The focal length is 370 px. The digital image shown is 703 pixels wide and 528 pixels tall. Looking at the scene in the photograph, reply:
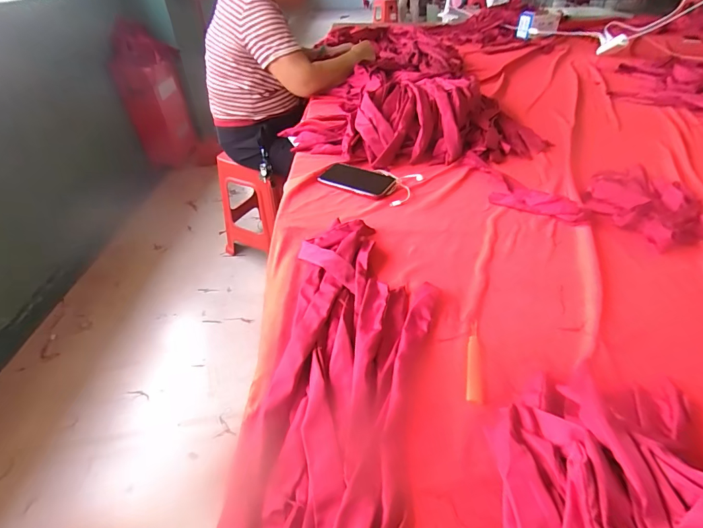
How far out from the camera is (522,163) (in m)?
0.89

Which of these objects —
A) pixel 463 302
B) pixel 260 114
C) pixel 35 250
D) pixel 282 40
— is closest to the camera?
pixel 463 302

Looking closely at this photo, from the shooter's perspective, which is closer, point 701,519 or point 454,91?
point 701,519

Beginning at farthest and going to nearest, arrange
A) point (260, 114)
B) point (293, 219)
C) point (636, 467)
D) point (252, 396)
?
1. point (260, 114)
2. point (293, 219)
3. point (252, 396)
4. point (636, 467)

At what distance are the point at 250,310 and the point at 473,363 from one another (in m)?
1.31

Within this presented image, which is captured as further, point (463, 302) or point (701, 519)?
point (463, 302)

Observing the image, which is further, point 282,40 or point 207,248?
point 207,248

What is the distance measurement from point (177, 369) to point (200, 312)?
332 mm

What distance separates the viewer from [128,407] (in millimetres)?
1278

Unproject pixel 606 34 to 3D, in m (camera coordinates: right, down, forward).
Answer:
(1.246, -1.124, 1.832)

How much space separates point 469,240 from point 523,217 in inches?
5.58

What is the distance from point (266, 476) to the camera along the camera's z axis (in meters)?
0.35

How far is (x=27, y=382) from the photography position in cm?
140.2

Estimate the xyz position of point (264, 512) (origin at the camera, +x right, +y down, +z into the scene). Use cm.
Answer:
(-7.6, 21.8, 32.9)

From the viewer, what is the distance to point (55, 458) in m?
1.18

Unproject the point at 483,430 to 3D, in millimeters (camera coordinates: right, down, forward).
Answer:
(135, 170, 383)

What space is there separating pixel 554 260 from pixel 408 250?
0.758 feet

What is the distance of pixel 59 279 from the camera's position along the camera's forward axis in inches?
68.21

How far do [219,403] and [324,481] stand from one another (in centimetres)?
103.0

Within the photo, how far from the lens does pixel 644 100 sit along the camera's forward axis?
1276 mm

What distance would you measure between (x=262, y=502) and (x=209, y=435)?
983 mm

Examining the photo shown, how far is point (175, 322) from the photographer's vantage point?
1608 millimetres

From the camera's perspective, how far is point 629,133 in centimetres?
103.8
